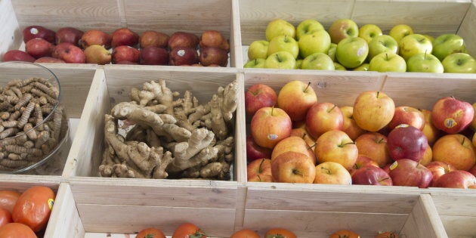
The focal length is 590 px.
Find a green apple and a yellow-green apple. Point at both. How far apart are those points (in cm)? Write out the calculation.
Green apple: at (387, 63), depth ≈ 121.5 cm
Yellow-green apple: at (293, 168), depth ≈ 97.9 cm
Offset across the image ≈ 29.4 cm
Depth offset = 121.5 − 97.9 = 23.6 cm
Distance = √(offset across the image² + depth offset²) = √(29.4² + 23.6²) = 37.7 cm
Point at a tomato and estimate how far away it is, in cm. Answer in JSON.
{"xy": [34, 207], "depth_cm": 90.7}
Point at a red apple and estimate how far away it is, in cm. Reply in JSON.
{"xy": [409, 174], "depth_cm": 100.9}
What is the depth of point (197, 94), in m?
1.180
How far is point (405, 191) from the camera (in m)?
0.961
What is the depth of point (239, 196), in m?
0.973
